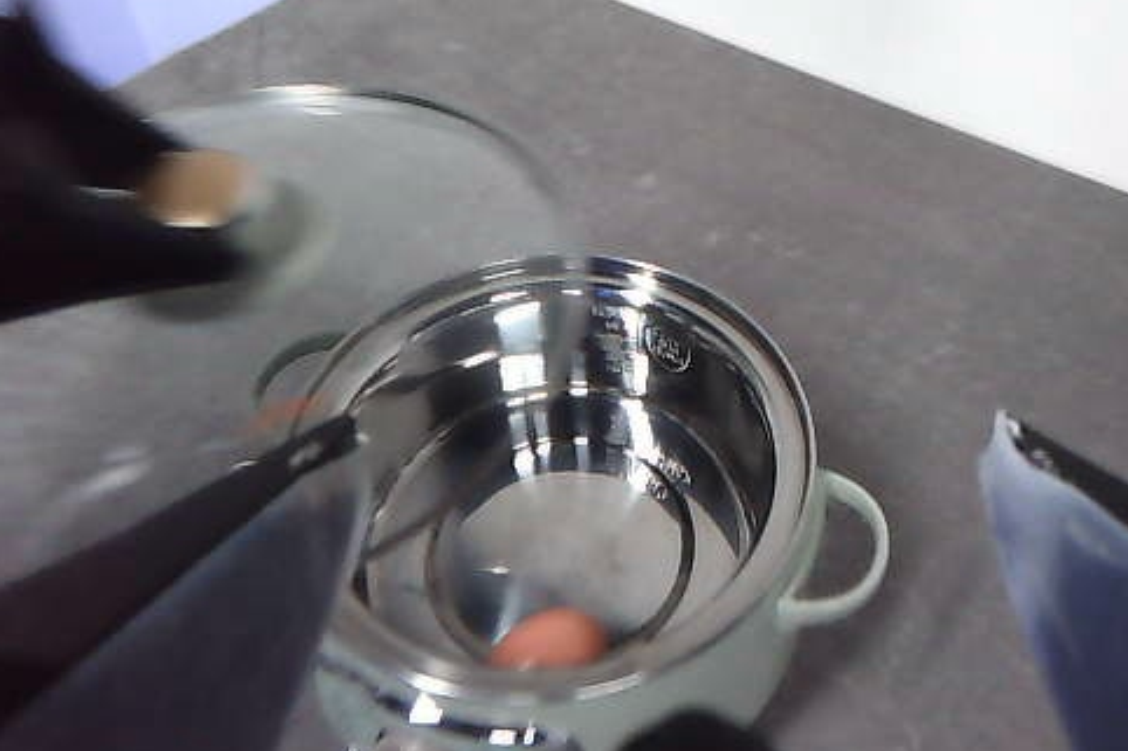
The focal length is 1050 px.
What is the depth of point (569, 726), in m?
0.397
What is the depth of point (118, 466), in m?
0.615
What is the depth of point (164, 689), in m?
0.087
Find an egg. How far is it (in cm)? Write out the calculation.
Location: (558, 637)
Endpoints: (501, 637), (607, 637)
Apparent size = 607 - 501 = 106 px
True size ~ 4.6 cm
Distance from the camera = focal length * true size / apparent size = 1050 * 4.6 / 106 = 45.6 cm
